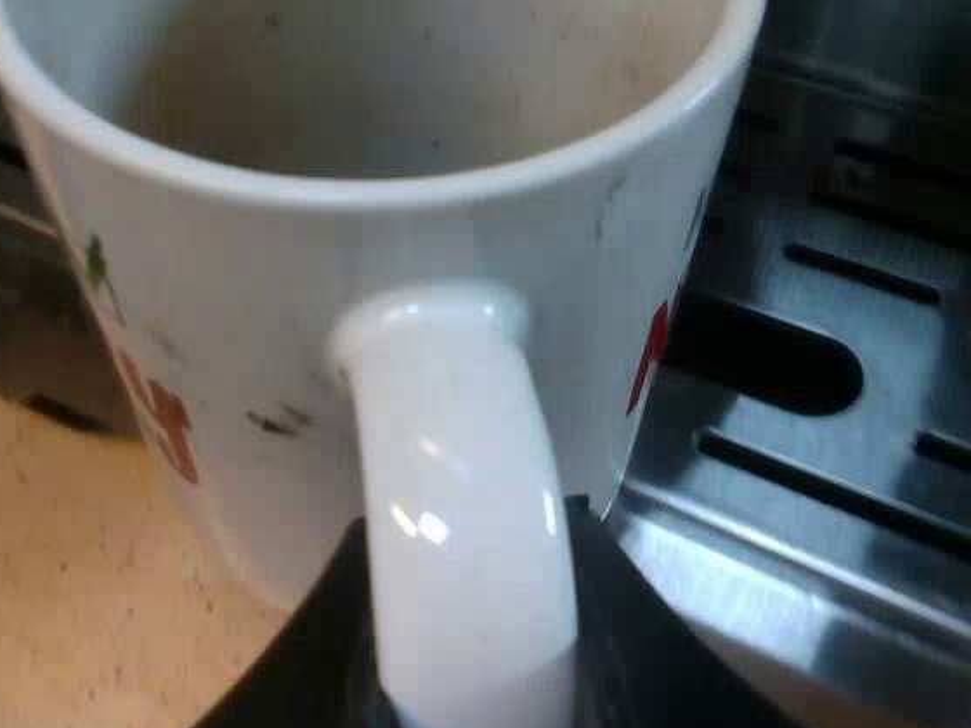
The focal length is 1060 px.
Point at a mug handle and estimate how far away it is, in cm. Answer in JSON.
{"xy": [470, 565], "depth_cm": 8.4}
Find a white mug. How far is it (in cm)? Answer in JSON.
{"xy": [389, 162], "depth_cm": 18.4}
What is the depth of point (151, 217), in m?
0.098
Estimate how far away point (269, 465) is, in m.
0.128
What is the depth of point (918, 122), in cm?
23.6
